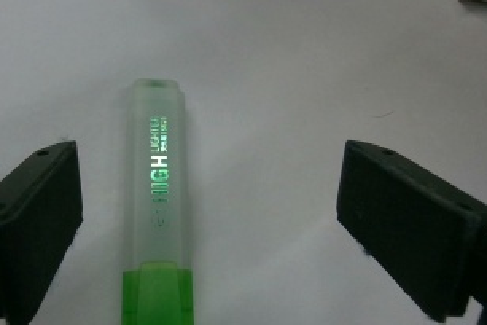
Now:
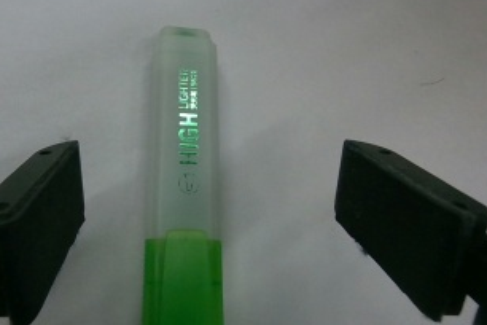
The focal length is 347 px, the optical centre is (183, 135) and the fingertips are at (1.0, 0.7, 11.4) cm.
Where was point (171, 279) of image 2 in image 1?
[145, 309]
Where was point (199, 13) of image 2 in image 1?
[168, 67]
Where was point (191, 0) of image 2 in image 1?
[163, 53]
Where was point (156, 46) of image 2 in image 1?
[131, 96]
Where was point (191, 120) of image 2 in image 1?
[162, 162]
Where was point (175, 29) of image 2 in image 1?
[148, 81]
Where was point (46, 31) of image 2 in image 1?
[33, 86]
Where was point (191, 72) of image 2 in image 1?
[161, 119]
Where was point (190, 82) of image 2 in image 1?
[160, 127]
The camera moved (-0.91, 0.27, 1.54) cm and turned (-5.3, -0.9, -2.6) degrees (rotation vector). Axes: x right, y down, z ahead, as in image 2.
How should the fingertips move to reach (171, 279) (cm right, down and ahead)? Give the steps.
Same point in image 1: (145, 309)
Lens distortion: small
With the camera's turn undone = (145, 309) rotated by (5.3, 0.9, 2.6) degrees = (145, 269)
Shift in x = 145 - 171 = -26 px
Pixels from centre = 145 - 183 = -38 px
Depth = (focal length * move right - pixels from centre * move ahead) / shift = (347 * (-0.91) - (-38) * 1.54) / (-26) = (-315.77 - (-58.52)) / (-26) = -257.25 / (-26) = 9.9 cm
Right of the camera = (x - centre x) * depth / focal length = (171 - 183) * 9.9 / 347 = -0.3 cm
Down from the camera = (y - centre y) * depth / focal length = (279 - 135) * 9.9 / 347 = 4.1 cm
From the fingertips = (right, down, depth) - fingertips = (-0.3, 4.1, 9.9) - (1.0, 0.7, 11.4) = (-1.3, 3.4, -1.5) cm
Between the fingers? no
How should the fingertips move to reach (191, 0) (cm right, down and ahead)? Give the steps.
Same point in image 1: (163, 53)
Lens distortion: small
With the camera's turn undone = (163, 53) rotated by (5.3, 0.9, 2.6) degrees = (173, 18)
Shift in x = 173 - 191 = -18 px
Pixels from centre = 173 - 183 = -10 px
Depth = (focal length * move right - pixels from centre * move ahead) / shift = (347 * (-0.91) - (-10) * 1.54) / (-18) = (-315.77 - (-15.4)) / (-18) = -300.37 / (-18) = 16.7 cm
Right of the camera = (x - centre x) * depth / focal length = (191 - 183) * 16.7 / 347 = 0.4 cm
Down from the camera = (y - centre y) * depth / focal length = (0 - 135) * 16.7 / 347 = -6.5 cm
From the fingertips = (right, down, depth) - fingertips = (0.4, -6.5, 16.7) - (1.0, 0.7, 11.4) = (-0.6, -7.2, 5.3) cm
Between the fingers? no
